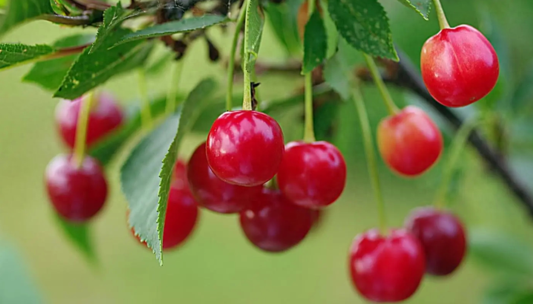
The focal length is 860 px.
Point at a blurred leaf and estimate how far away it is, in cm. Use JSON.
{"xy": [152, 172], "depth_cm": 23.0}
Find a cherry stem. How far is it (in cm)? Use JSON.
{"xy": [370, 157], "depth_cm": 26.6}
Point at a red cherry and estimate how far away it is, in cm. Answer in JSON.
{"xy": [459, 65], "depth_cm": 18.7}
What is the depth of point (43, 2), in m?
0.201
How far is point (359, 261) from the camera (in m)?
0.257
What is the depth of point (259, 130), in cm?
18.8
